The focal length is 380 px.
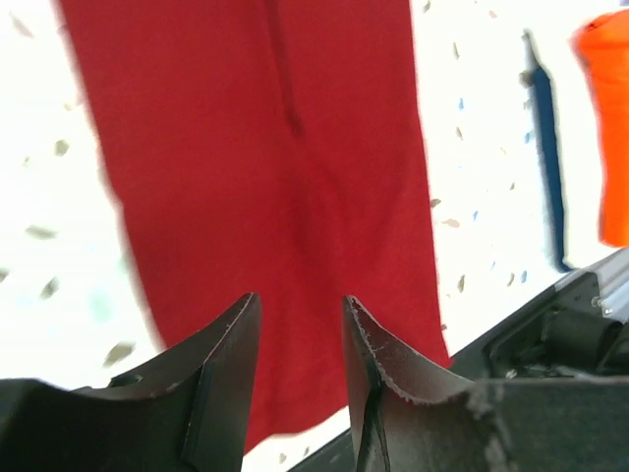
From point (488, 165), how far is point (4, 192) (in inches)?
14.65

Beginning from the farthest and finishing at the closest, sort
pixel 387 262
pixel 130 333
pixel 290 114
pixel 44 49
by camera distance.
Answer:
pixel 387 262
pixel 290 114
pixel 130 333
pixel 44 49

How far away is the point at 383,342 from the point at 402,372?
0.019m

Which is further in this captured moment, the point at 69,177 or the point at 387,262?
the point at 387,262

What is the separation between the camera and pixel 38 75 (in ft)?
0.650

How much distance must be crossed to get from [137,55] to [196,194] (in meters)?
0.084

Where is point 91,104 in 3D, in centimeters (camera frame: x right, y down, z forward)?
(-12.6, -7.4, 20.9)

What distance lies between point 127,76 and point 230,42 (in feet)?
0.214

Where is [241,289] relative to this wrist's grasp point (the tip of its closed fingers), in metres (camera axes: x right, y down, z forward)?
(-0.045, 0.009, 0.108)

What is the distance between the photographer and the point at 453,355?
36.5 cm

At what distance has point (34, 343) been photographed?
20.9 centimetres

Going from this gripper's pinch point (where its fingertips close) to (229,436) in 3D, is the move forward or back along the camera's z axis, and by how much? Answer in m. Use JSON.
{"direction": "back", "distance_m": 0.053}

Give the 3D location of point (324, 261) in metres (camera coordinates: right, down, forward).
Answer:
(0.003, 0.016, 0.286)

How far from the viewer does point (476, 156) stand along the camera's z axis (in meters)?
0.359

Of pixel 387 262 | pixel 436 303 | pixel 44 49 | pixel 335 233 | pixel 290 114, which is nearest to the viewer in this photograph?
pixel 44 49

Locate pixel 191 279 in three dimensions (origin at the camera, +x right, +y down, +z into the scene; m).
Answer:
(-0.082, 0.025, 0.240)

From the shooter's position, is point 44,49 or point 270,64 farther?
point 270,64

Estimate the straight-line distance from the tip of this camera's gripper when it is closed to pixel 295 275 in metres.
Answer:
0.127

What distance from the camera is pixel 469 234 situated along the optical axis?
0.363 metres

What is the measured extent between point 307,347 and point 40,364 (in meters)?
0.161

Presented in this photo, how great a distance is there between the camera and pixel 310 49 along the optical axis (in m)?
0.261

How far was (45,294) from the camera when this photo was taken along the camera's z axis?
8.21 inches

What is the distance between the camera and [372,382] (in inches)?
2.85

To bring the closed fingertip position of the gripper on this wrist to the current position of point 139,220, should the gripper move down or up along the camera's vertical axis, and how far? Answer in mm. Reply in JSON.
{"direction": "up", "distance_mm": 35}

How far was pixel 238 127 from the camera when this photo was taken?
9.66 inches

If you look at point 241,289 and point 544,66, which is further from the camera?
point 544,66

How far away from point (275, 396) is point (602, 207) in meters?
0.361
